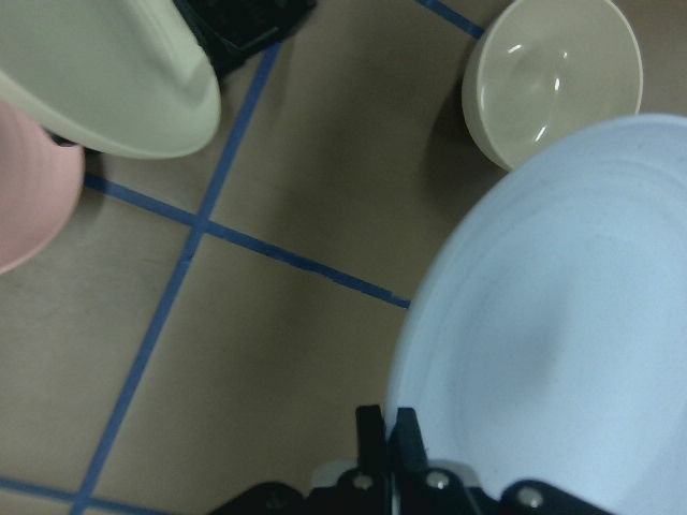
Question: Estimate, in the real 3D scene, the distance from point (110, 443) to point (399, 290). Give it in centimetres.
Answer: around 26.9 centimetres

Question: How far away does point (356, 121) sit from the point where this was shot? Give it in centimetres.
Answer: around 40.9 centimetres

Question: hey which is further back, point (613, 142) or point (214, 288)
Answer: point (214, 288)

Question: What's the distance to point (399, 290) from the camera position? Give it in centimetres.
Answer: around 44.6 centimetres

